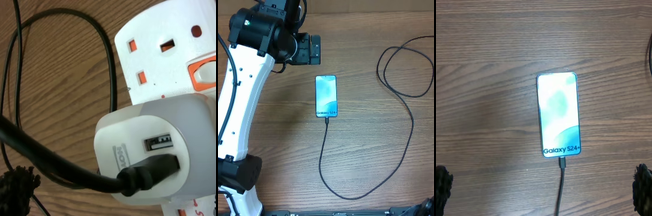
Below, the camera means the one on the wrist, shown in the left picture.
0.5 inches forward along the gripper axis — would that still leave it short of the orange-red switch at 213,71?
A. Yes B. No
A. Yes
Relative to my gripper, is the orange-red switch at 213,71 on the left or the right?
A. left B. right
B. right
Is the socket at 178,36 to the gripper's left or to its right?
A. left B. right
B. right
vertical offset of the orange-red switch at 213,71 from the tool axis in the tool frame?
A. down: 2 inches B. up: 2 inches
B. up: 2 inches
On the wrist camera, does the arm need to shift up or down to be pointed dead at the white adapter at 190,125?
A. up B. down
A. up
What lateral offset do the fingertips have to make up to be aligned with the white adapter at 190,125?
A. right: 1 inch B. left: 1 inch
A. right: 1 inch
